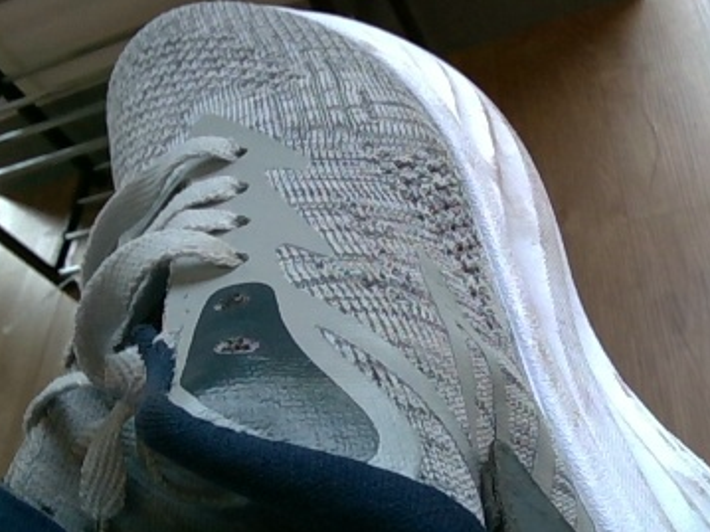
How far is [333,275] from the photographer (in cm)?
11.2

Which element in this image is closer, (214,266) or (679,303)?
(214,266)

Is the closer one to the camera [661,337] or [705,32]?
[661,337]

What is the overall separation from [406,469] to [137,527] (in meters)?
0.046

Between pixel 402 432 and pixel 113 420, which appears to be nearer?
pixel 402 432

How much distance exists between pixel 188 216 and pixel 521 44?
0.840 m

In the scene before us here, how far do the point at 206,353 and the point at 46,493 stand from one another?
39 mm

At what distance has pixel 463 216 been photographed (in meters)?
0.137

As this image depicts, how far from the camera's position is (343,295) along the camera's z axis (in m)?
0.107

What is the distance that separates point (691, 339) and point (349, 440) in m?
0.598

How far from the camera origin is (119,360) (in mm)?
112

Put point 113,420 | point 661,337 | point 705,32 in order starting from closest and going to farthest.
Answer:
point 113,420 < point 661,337 < point 705,32

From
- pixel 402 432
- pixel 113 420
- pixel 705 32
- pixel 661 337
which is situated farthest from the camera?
pixel 705 32

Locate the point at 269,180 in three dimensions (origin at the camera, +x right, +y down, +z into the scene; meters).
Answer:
(-0.015, -0.015, 0.139)

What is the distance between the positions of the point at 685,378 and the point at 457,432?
57.1 centimetres

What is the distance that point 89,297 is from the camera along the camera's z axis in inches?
4.83

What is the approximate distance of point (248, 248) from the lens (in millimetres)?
120

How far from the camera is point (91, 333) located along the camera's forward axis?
12.2cm

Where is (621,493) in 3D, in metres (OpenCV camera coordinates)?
(0.045, 0.038, 0.128)

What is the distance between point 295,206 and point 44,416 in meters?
0.051

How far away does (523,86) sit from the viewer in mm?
858

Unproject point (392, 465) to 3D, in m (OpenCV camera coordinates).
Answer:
(0.004, 0.021, 0.083)

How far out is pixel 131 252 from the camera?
0.123 m
